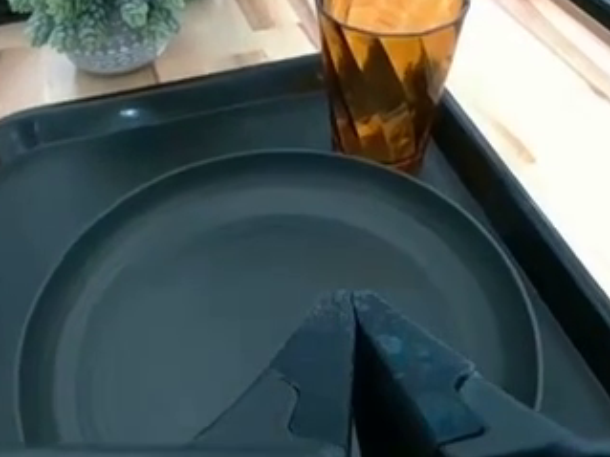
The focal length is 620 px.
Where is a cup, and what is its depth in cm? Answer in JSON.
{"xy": [391, 4], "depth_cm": 40.6}
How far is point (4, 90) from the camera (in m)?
0.512
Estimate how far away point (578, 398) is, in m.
0.307
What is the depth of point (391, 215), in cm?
36.7
